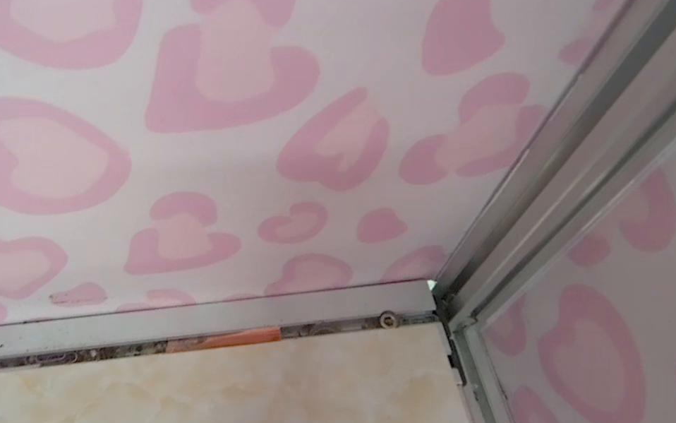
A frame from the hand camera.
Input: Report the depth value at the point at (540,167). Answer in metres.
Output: Approx. 0.257 metres
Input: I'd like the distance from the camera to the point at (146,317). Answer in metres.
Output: Approx. 0.298 metres
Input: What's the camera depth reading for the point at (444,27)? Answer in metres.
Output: Approx. 0.187 metres
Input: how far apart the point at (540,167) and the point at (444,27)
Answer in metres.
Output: Approx. 0.101 metres
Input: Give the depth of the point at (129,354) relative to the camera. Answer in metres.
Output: Approx. 0.281 metres
